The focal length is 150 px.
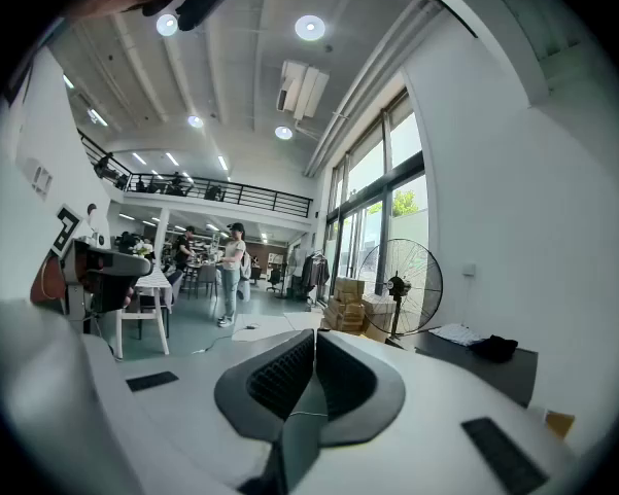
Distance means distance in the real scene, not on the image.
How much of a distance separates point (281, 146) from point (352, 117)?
3.681 m

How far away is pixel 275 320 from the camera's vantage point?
279.7 cm

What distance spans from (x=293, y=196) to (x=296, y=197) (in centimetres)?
13.4

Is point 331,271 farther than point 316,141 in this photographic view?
No

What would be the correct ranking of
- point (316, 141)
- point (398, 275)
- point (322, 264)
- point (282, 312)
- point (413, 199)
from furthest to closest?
1. point (316, 141)
2. point (322, 264)
3. point (282, 312)
4. point (413, 199)
5. point (398, 275)

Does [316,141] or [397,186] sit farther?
[316,141]

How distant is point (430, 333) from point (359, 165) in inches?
157.35

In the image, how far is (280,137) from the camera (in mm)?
4740

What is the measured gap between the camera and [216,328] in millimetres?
1952

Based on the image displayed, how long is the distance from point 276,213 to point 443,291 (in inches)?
215.82

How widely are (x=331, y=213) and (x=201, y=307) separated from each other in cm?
423.6

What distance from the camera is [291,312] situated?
11.334 ft

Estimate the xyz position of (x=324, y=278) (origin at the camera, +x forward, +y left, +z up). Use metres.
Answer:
(4.011, -0.404, -0.816)

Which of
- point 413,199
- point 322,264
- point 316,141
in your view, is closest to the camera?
point 413,199

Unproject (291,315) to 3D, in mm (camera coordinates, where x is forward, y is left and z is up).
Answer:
(3244, 394, -1497)

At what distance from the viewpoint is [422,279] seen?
3.388 ft

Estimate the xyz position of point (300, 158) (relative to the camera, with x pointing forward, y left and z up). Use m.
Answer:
(6.285, 0.433, 3.889)

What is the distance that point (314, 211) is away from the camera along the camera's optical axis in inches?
228.05

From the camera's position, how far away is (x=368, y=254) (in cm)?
249.3

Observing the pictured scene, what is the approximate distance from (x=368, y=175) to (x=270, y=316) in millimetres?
3652

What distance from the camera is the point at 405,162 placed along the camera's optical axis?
1924mm

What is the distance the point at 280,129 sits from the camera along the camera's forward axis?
443.2cm

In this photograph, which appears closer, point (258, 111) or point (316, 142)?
point (258, 111)
